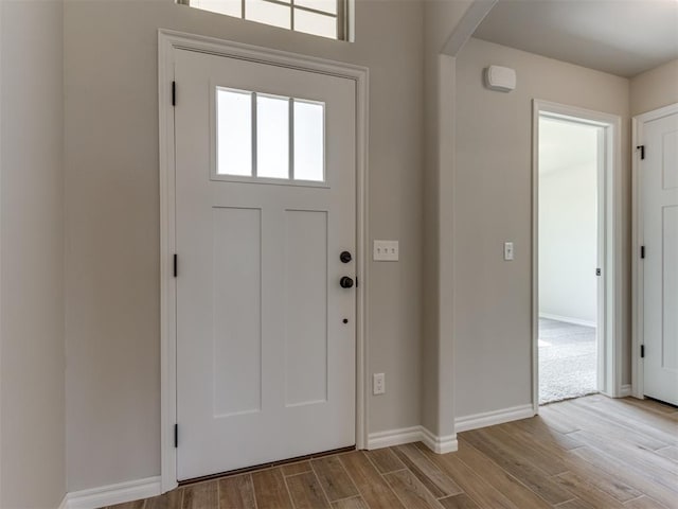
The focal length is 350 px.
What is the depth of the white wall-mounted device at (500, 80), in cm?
225.4
